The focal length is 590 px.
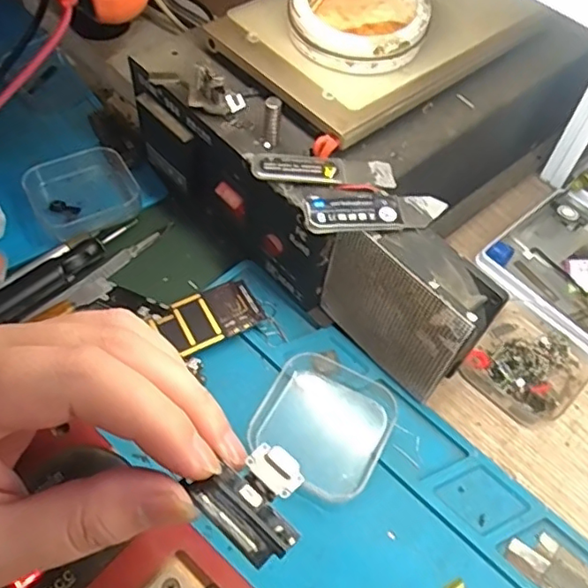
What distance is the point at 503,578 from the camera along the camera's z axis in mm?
272

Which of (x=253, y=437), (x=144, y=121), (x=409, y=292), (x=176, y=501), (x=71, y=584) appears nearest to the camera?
(x=176, y=501)

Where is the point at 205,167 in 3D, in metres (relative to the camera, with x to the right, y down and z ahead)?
(-0.051, -0.073, 0.341)

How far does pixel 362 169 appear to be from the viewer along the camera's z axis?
298 millimetres

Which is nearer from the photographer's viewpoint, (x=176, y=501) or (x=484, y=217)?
(x=176, y=501)

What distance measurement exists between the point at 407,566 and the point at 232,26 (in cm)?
29.2

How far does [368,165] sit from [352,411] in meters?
0.127

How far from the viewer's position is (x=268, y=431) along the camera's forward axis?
0.304m

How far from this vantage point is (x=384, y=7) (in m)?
0.310

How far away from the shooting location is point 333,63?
0.308m

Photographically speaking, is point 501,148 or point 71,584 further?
point 501,148

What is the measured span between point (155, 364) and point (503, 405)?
0.221 metres

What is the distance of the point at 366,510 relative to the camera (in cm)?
28.7

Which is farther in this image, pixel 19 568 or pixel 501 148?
pixel 501 148

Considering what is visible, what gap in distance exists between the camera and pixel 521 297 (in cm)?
35.5

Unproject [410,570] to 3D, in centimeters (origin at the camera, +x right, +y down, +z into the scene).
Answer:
(5.4, 12.8, 27.4)

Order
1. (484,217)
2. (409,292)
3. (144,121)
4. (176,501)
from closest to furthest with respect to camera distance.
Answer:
(176,501) < (409,292) < (144,121) < (484,217)

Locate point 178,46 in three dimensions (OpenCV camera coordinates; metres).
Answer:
(-0.067, -0.144, 0.345)

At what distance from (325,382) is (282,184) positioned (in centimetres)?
10.7

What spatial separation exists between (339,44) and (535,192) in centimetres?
19.3

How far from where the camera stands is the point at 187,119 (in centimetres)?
32.1

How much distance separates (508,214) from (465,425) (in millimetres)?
166

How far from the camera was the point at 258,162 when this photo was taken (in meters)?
0.290
